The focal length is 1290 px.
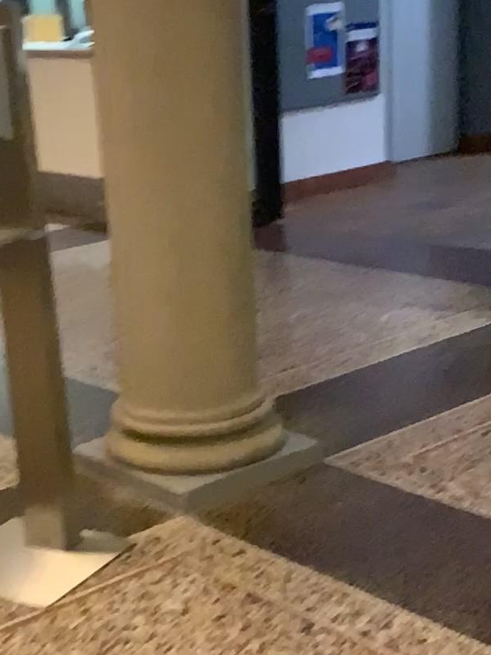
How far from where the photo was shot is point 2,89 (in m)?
2.95

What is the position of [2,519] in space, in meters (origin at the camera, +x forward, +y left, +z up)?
(3.39, 0.65, -0.51)

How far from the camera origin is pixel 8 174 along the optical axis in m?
3.01

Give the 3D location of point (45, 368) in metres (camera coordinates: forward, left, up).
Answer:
(3.24, 0.50, -0.10)

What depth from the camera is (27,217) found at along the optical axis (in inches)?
120

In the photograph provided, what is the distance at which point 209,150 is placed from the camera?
11.1 feet

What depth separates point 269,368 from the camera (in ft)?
14.8

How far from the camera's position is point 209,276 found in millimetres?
3500

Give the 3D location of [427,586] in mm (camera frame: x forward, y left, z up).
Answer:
(3009, -425, -606)

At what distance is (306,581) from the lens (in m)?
3.07

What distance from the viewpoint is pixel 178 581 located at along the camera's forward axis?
309 cm

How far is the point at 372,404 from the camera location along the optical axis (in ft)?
13.7
